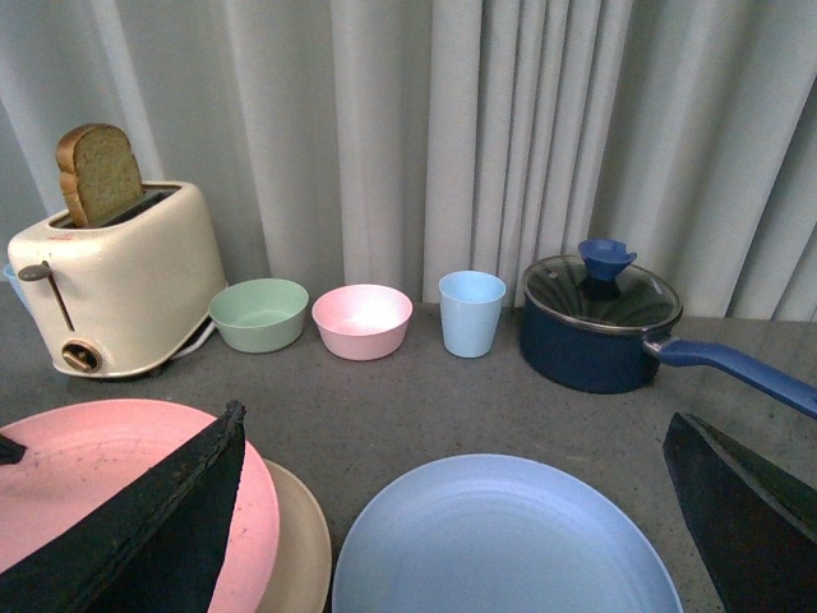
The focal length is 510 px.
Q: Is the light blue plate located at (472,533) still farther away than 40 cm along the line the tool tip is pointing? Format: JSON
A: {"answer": false}
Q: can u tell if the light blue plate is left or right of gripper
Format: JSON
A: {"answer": "right"}
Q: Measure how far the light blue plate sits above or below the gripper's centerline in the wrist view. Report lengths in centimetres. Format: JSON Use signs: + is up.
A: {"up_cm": -26.7}
